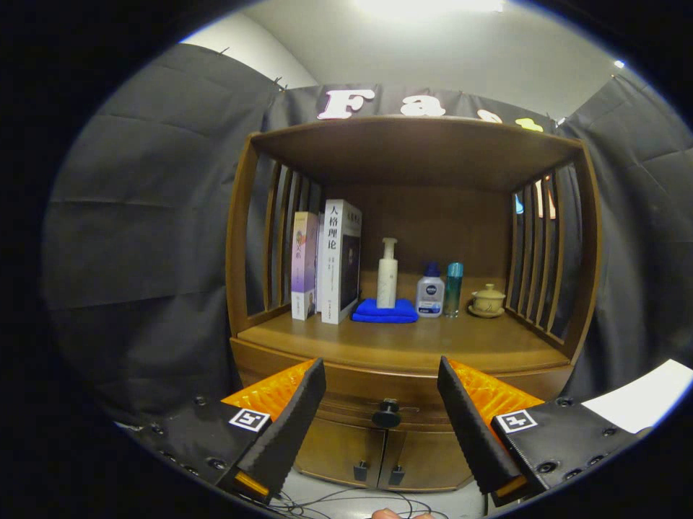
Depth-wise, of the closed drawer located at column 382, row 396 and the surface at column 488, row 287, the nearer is the closed drawer located at column 382, row 396.
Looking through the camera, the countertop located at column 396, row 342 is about 359 mm away.
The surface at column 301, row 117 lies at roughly 980 mm from the camera.
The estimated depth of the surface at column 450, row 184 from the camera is 537 mm.
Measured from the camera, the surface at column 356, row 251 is 561 mm away.
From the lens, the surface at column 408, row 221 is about 603 mm away.
